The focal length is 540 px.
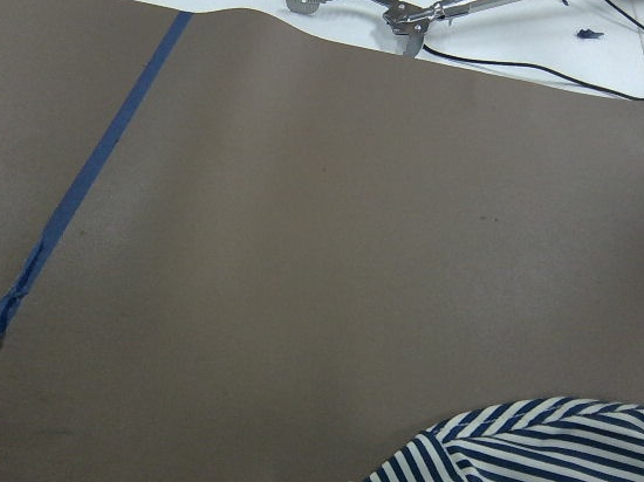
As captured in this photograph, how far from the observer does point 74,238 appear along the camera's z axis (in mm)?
264

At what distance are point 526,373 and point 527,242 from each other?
0.074 m

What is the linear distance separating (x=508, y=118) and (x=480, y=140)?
0.030 meters

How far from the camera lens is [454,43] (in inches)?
22.05

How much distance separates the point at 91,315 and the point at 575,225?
252 millimetres

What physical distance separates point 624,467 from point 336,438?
0.391ft

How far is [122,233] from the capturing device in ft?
0.880

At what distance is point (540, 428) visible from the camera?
9.09 inches

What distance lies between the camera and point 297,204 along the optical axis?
0.289 metres

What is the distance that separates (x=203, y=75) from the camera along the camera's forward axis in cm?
34.0

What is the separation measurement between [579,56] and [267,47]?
1.220ft

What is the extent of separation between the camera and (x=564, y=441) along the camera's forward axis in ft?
0.755

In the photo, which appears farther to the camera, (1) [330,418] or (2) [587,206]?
(2) [587,206]

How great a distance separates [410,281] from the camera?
26.9 centimetres

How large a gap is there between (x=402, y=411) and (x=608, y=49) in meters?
0.518

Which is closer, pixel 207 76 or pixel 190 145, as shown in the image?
pixel 190 145

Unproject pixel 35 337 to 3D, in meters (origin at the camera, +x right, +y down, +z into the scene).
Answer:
(-0.124, 0.042, 0.233)

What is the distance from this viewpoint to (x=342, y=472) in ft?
0.707

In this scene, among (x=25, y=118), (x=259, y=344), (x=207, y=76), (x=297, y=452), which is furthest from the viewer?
(x=207, y=76)

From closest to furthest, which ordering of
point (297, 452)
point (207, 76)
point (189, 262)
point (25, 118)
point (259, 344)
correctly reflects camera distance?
point (297, 452), point (259, 344), point (189, 262), point (25, 118), point (207, 76)

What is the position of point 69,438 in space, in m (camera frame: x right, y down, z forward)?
(-0.099, 0.078, 0.212)

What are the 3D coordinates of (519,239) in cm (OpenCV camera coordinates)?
(10.4, -0.1, 29.0)
